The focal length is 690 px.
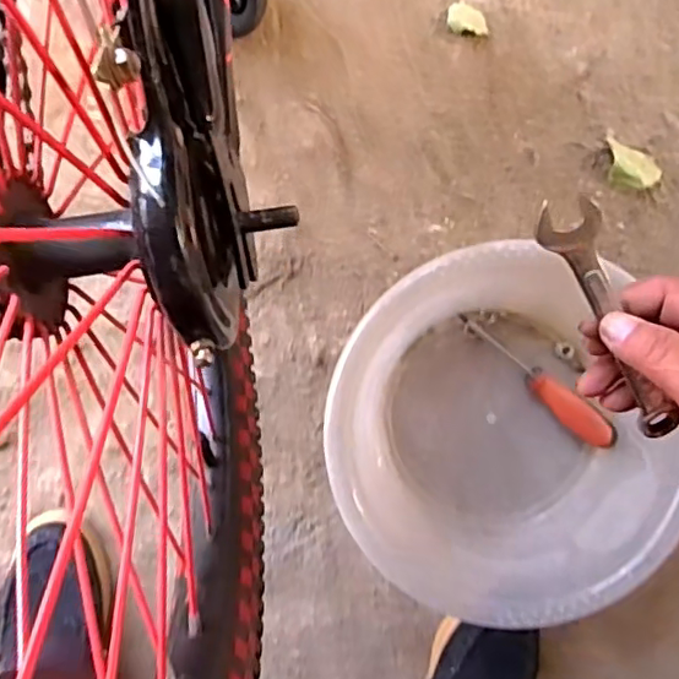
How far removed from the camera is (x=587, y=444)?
0.724 metres

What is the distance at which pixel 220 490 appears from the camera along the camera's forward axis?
0.428 metres

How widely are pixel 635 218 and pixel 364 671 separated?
0.560 meters

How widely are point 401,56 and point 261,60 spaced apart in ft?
0.481

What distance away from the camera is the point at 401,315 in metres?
0.630

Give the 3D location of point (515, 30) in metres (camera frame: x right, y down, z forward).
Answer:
(0.186, -0.326, 0.722)

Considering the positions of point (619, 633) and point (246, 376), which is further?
point (619, 633)

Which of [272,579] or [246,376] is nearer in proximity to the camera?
[246,376]

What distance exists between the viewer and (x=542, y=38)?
73.2 cm

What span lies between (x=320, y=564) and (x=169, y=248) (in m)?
0.567

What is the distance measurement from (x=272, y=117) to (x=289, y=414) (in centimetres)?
31.2

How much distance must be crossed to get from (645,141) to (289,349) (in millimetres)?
440

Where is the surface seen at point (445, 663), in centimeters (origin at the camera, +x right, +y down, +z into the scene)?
(10.6, 32.3, 68.5)

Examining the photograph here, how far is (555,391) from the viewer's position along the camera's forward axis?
73.5 centimetres

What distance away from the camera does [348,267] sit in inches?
28.64

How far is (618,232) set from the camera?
0.730 metres

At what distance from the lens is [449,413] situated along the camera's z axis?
0.733m

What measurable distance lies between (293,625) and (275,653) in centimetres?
3.4

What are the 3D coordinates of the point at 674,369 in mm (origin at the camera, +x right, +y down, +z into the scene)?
(146, 13, 299)

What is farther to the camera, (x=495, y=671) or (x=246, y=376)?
(x=495, y=671)

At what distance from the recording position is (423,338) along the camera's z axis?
0.722 m
